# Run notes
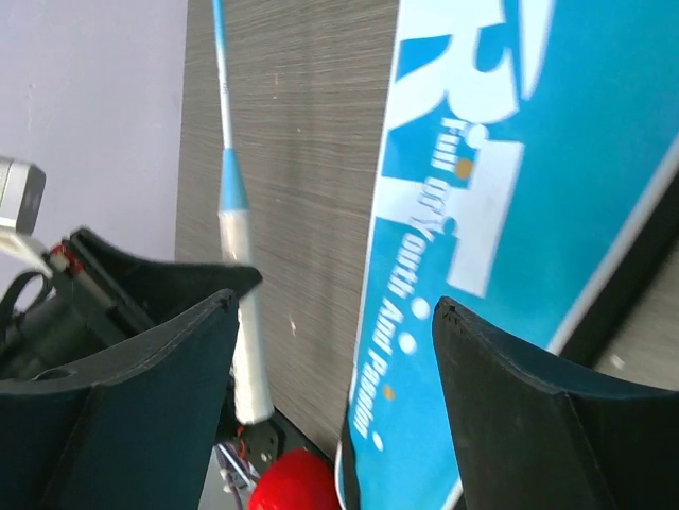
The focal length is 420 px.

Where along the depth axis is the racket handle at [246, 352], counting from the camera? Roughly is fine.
approx. 307 mm
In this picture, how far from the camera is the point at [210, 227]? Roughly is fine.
approx. 541 mm
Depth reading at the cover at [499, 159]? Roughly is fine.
approx. 219 mm
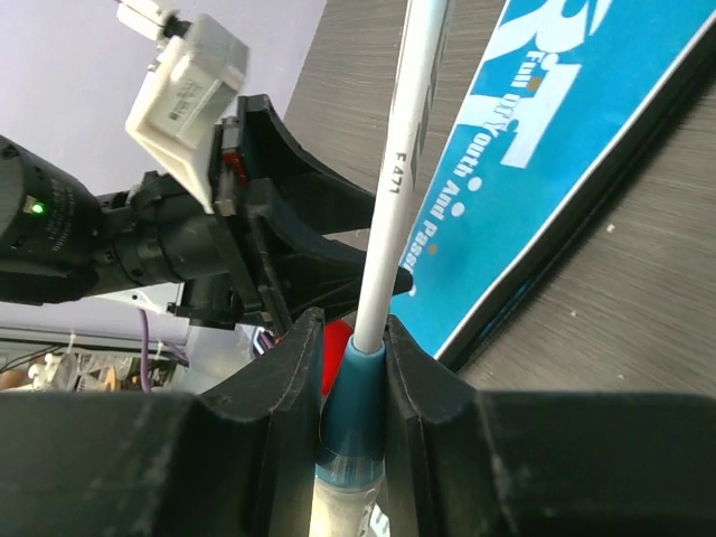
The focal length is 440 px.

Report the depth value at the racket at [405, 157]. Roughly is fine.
approx. 105 mm
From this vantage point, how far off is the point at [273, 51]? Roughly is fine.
approx. 751 mm
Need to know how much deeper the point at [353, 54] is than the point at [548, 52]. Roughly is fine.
approx. 269 mm
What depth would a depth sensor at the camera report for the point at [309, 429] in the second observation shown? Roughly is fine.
approx. 110 mm
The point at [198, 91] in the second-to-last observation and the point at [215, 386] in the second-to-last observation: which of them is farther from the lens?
the point at [198, 91] in the second-to-last observation
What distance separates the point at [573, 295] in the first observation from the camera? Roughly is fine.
approx. 189 mm
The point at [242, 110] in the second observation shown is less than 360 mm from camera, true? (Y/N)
Y
